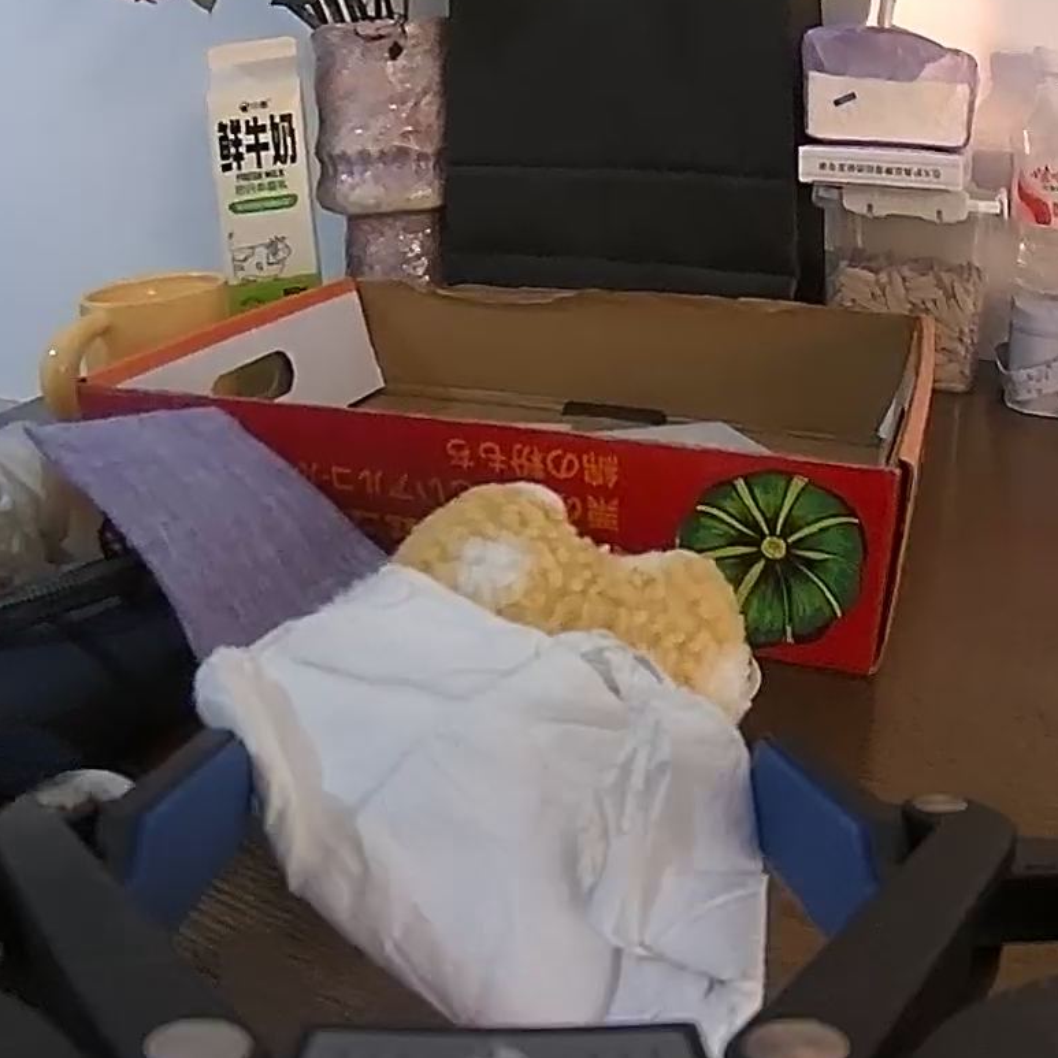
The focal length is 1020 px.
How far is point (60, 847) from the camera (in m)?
0.081
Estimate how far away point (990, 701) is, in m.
0.294
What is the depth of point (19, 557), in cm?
37.9
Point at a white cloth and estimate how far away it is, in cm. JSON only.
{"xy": [523, 821], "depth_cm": 12.4}
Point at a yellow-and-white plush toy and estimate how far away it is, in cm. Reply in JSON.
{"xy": [508, 549], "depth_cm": 26.6}
